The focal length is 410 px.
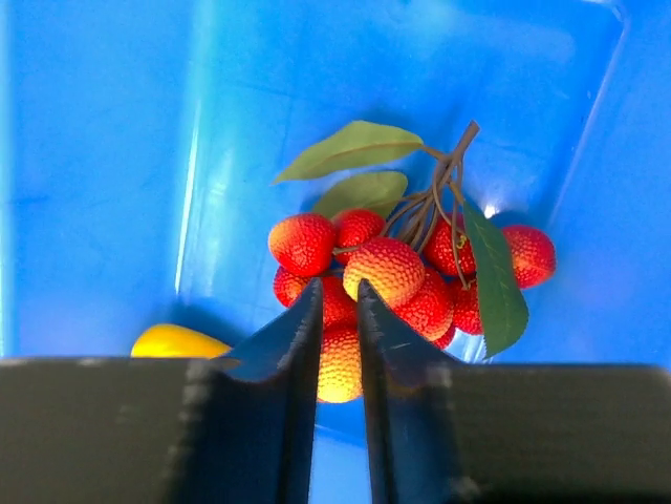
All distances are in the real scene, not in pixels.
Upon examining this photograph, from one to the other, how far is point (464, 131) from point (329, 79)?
0.287 feet

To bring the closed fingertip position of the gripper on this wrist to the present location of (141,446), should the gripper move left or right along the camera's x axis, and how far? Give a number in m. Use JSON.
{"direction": "left", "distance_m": 0.017}

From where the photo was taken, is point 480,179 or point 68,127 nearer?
point 68,127

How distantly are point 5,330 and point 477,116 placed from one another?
277 millimetres

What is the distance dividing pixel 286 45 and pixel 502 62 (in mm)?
127

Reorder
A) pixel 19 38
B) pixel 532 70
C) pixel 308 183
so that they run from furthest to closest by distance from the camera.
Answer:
pixel 308 183
pixel 532 70
pixel 19 38

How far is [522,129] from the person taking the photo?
23.4 cm

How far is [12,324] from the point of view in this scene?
20.6 centimetres

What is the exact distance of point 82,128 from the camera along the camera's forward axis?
20.9cm

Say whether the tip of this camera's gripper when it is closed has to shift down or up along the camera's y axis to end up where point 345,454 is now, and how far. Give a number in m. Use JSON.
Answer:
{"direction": "down", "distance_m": 0.134}

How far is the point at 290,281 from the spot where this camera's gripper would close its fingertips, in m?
0.097

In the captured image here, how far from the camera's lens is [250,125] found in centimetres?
26.8

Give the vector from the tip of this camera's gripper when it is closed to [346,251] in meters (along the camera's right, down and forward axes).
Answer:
(0.005, -0.019, 0.081)

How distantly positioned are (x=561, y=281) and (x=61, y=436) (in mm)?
252

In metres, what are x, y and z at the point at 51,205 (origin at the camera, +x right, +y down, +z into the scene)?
(-0.147, -0.025, 0.206)

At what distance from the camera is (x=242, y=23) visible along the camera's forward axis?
25.2 cm

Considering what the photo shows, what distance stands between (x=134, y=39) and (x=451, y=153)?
0.616ft

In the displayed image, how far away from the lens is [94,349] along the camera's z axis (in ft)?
0.848

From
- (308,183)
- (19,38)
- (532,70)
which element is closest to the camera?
(19,38)

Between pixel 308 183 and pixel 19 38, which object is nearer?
pixel 19 38

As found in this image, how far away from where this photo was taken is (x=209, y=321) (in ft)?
1.028

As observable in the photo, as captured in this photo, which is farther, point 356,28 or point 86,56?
point 356,28

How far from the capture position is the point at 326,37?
244mm

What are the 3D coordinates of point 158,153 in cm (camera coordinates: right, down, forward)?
(-11.6, -6.5, 26.2)

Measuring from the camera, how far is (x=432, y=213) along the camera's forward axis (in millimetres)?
239

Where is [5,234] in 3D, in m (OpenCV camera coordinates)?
(-0.156, -0.009, 0.189)

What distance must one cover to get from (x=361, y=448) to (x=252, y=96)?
0.266m
